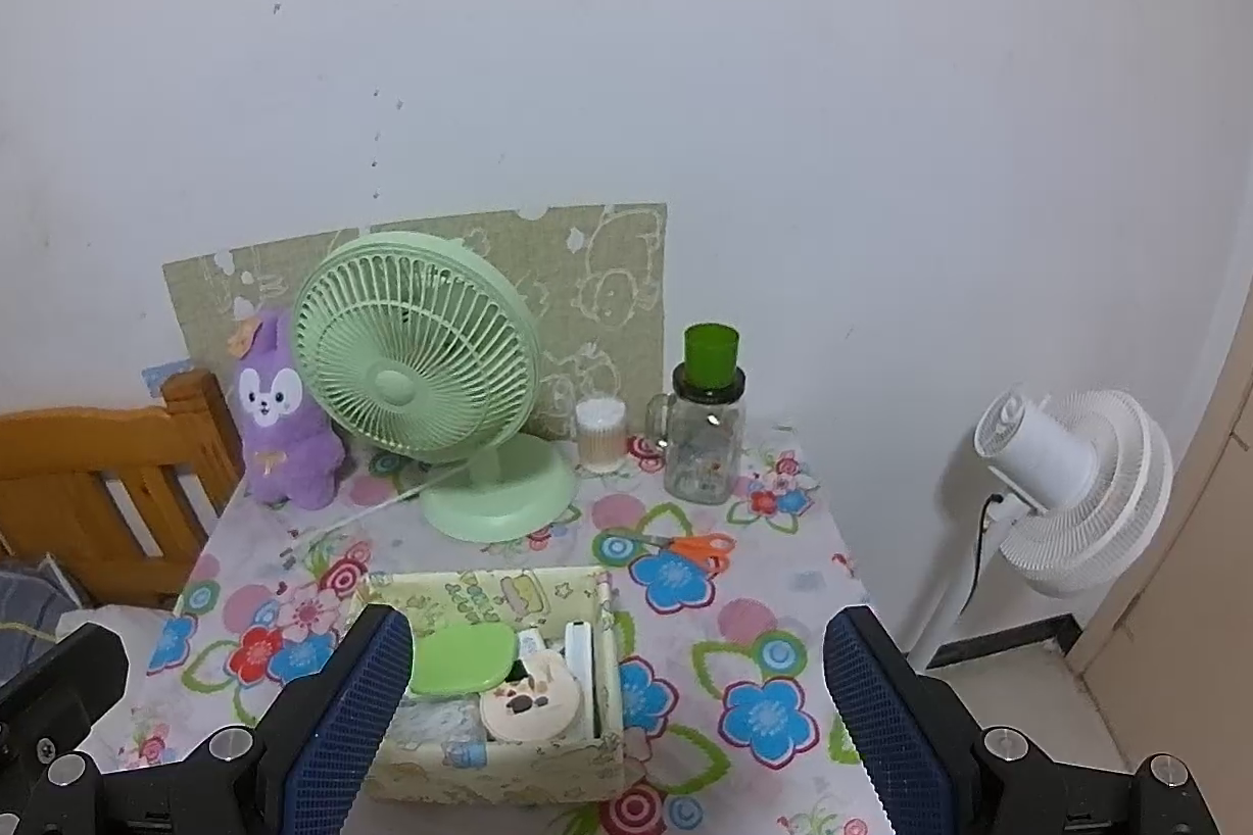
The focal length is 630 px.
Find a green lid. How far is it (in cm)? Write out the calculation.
Location: (709, 345)
Opposite edges: (711, 323), (711, 389)
Apparent size = 389 - 323 = 66 px
Physical size ≈ 6.3 cm
Distance = focal length * physical size / apparent size = 630 * 6.3 / 66 = 60.1 cm
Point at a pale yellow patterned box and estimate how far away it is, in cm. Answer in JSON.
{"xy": [561, 769], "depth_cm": 36.1}
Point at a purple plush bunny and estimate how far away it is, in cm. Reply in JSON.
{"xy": [294, 455], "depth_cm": 63.6}
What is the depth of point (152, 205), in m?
0.542
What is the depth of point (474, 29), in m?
0.495
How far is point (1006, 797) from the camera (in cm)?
6.1
